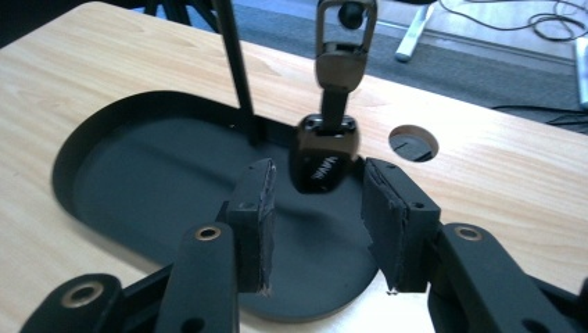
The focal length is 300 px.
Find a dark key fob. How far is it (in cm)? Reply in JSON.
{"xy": [323, 149], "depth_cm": 20.2}
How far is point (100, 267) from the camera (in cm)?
23.7
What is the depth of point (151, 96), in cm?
31.1
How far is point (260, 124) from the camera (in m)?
0.293
